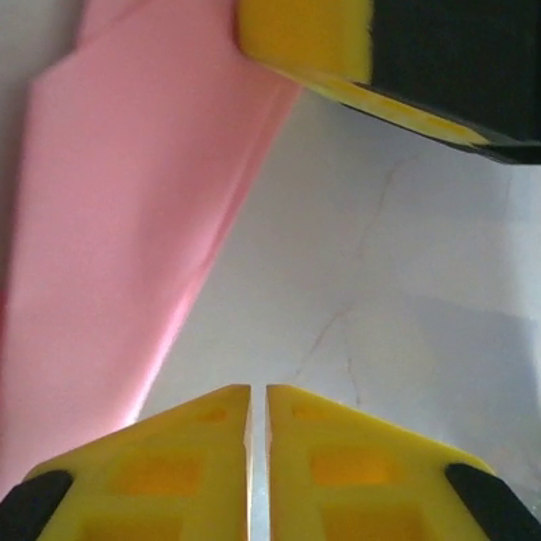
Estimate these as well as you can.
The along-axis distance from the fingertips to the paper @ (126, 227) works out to 32 millimetres.
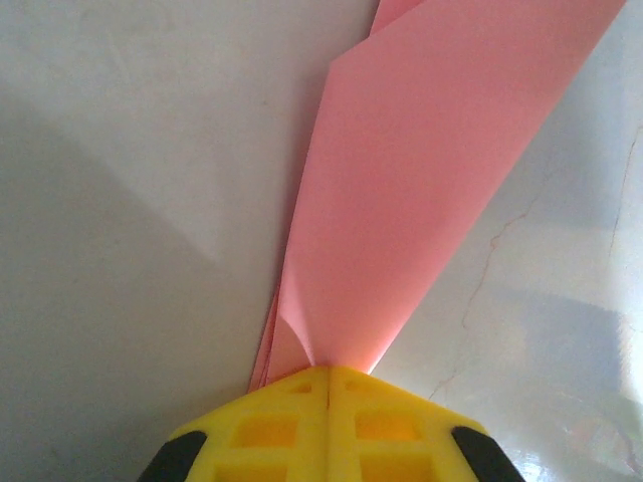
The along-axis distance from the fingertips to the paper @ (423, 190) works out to 28 millimetres.
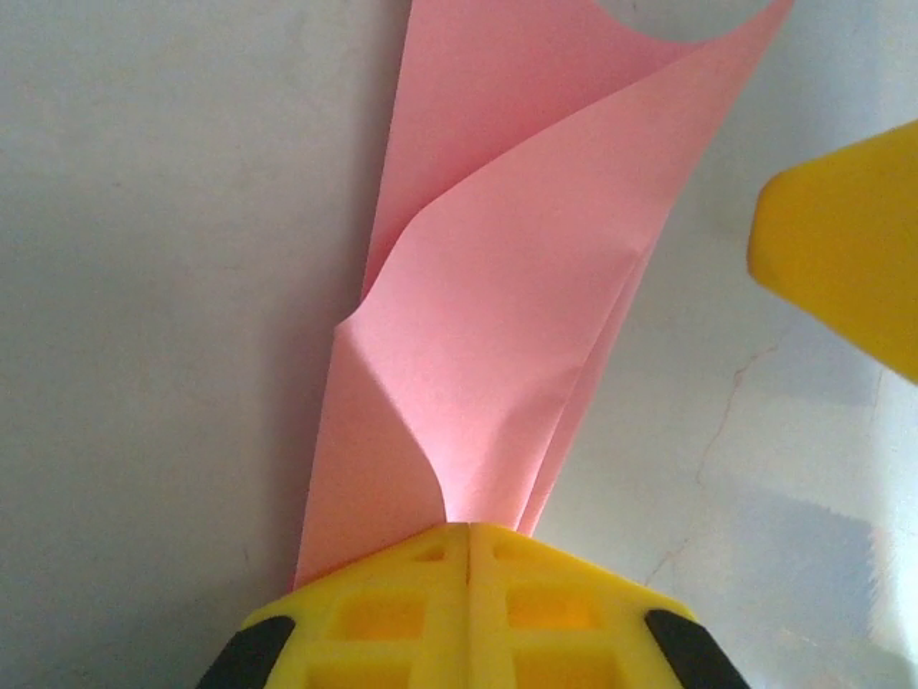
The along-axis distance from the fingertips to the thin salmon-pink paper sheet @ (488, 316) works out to 18 millimetres.
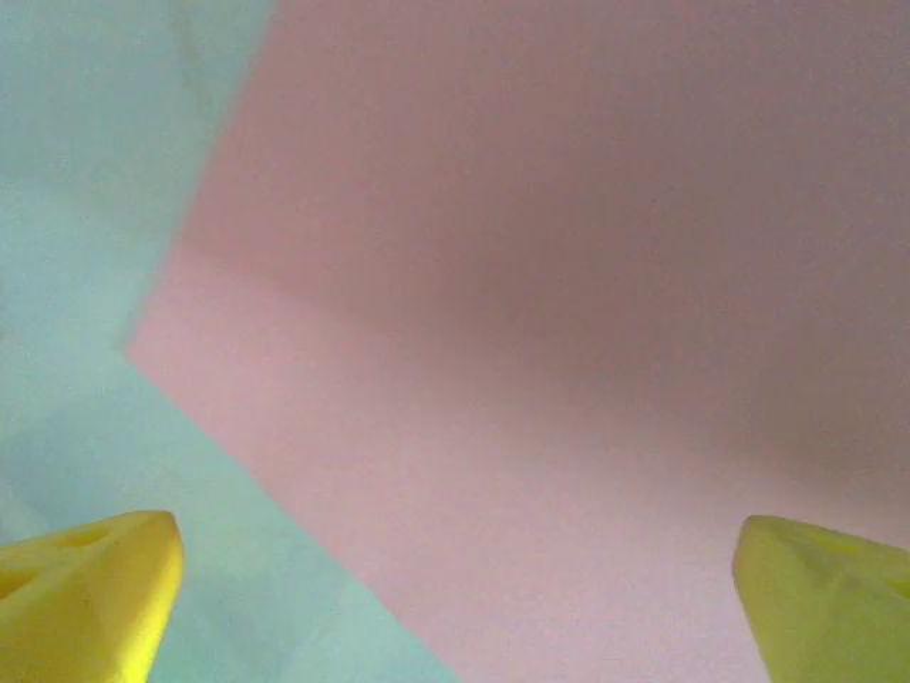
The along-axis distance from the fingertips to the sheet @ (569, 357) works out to 29 millimetres.
